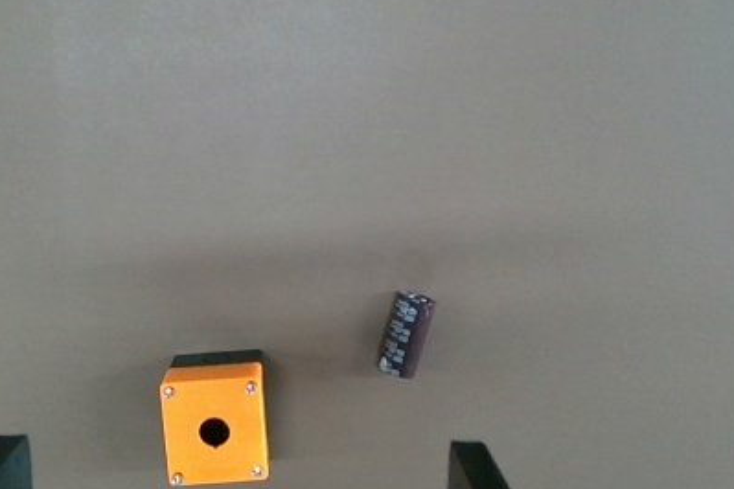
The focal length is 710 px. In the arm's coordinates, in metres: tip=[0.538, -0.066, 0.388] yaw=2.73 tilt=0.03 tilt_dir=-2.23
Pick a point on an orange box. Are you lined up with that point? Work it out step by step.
Orange box: at (216, 429)
Going straight down, the gripper lands at: (271, 233)
Error right in the image ~ -0.041 m
Error up in the image ~ -0.138 m
Image right, in the arm's axes = (cos(yaw), sin(yaw)) = (cos(2.73), sin(2.73)) = (-0.916, 0.400)
Image up, in the arm's axes = (-sin(yaw), cos(yaw)) = (-0.400, -0.916)
Move = error right * image right + error up * image up = -0.041 * (-0.916, 0.400) + (-0.138) * (-0.400, -0.916) = (0.093, 0.110) m
Goal = tip + move = (0.538, -0.066) + (0.093, 0.110) = (0.631, 0.044) m
Length of the move = sqrt(0.093**2 + 0.110**2) = 0.144 m
Lined up (within 0.02 m)? 0.144 >= 0.02, so no
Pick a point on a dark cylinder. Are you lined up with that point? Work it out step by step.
Dark cylinder: at (407, 333)
Going straight down, the gripper lands at: (271, 233)
Error right in the image ~ 0.102 m
Error up in the image ~ -0.074 m
Image right, in the arm's axes = (cos(yaw), sin(yaw)) = (cos(2.73), sin(2.73)) = (-0.916, 0.400)
Image up, in the arm's axes = (-sin(yaw), cos(yaw)) = (-0.400, -0.916)
Move = error right * image right + error up * image up = 0.102 * (-0.916, 0.400) + (-0.074) * (-0.400, -0.916) = (-0.064, 0.109) m
Goal = tip + move = (0.538, -0.066) + (-0.064, 0.109) = (0.474, 0.043) m
Length of the move = sqrt((-0.064)**2 + 0.109**2) = 0.126 m
Lined up (within 0.02 m)? 0.126 >= 0.02, so no
